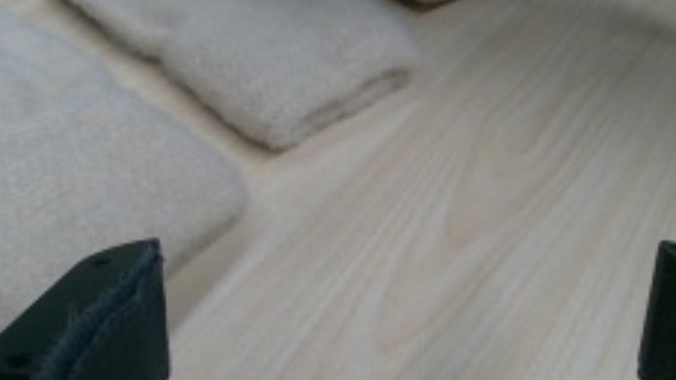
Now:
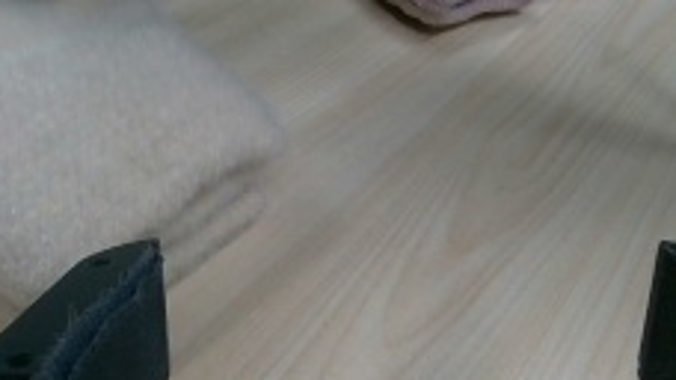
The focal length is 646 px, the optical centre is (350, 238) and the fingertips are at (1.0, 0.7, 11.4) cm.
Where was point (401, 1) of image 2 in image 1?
out of view
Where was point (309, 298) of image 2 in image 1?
[298, 300]
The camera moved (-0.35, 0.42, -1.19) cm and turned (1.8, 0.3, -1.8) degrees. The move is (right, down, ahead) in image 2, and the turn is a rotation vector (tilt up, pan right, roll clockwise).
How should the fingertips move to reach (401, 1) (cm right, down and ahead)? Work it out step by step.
In image 1: out of view, so can't triangulate
Depth ≈ 26.7 cm
Right of the camera = (x - centre x) × depth / focal length = (401 - 350) × 26.7 / 646 = 2.1 cm
Down from the camera = (y - centre y) × depth / focal length = (1 - 238) × 26.7 / 646 = -9.8 cm
Offset = (right, down, depth) - fingertips = (2.1, -9.8, 26.7) - (1.0, 0.7, 11.4) = (1.1, -10.5, 15.3) cm
If I closed now, would that point be between the fingertips? no
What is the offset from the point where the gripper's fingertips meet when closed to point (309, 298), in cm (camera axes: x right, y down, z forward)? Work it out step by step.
In image 1: (298, 300)
Lens distortion: small
Without the rotation = (298, 300) rotated by (-1.8, -0.3, 1.8) degrees = (292, 319)
Shift in y = 319 - 298 = 21 px
Pixels from centre = 319 - 238 = 81 px
Depth = (focal length × move down - pixels from centre × move ahead) / shift = (646 × 0.42 - 81 × (-1.19)) / 21 = (271.32 - (-96.39)) / 21 = 367.71 / 21 = 17.5 cm
Right of the camera = (x - centre x) × depth / focal length = (309 - 350) × 17.5 / 646 = -1.1 cm
Down from the camera = (y - centre y) × depth / focal length = (298 - 238) × 17.5 / 646 = 1.6 cm
Offset = (right, down, depth) - fingertips = (-1.1, 1.6, 17.5) - (1.0, 0.7, 11.4) = (-2.1, 0.9, 6.1) cm
If I closed now, would that point be between the fingertips? no
